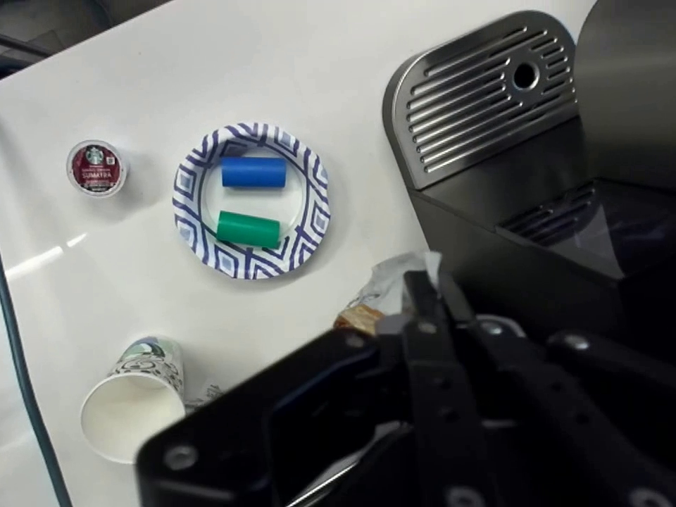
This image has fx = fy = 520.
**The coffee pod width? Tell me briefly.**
5.0cm wide.

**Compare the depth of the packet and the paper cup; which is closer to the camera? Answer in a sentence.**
That would be the packet.

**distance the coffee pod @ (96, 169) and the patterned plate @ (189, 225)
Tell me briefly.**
roughly 9.3cm

